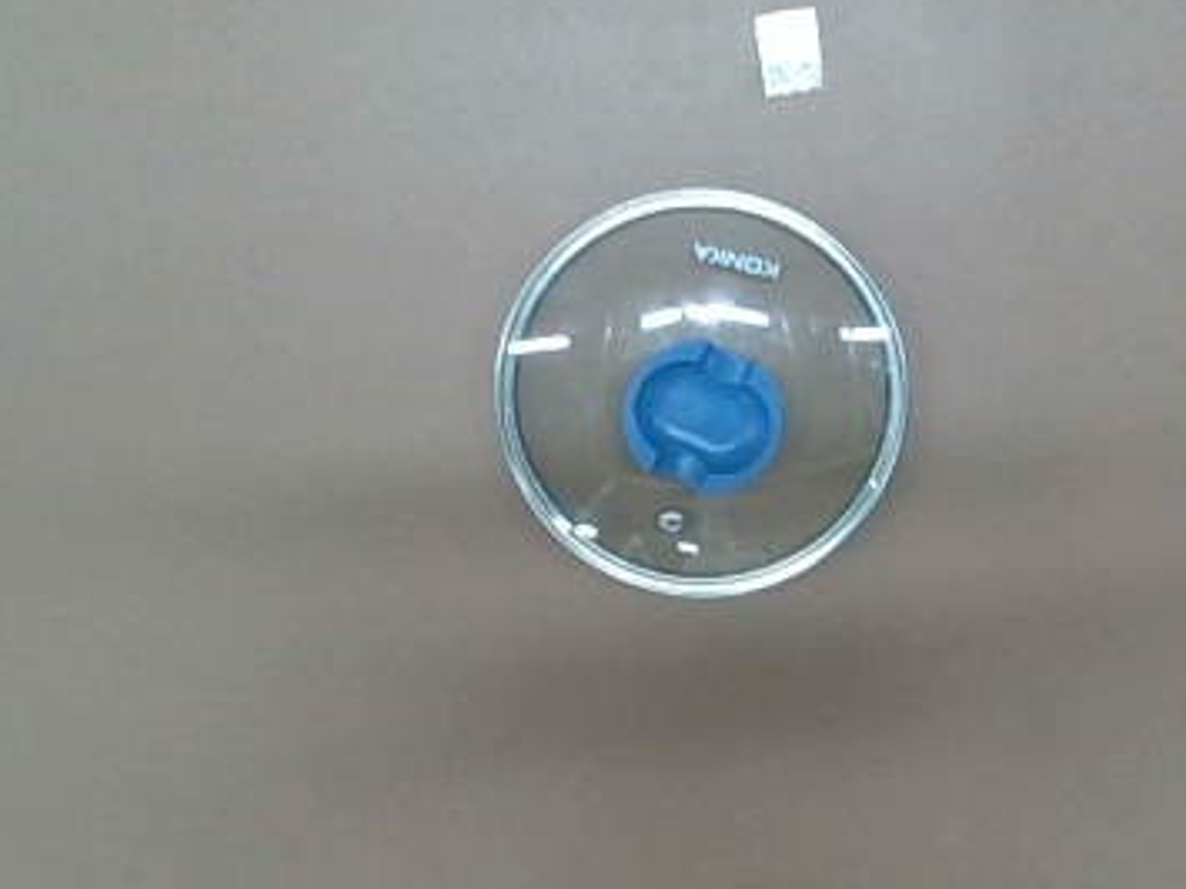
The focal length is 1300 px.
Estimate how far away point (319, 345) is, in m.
0.54
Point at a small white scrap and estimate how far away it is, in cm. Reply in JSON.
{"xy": [790, 51], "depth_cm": 52.4}
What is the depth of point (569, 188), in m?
0.53
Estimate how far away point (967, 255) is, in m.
0.54
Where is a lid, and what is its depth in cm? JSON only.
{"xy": [703, 359], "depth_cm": 49.8}
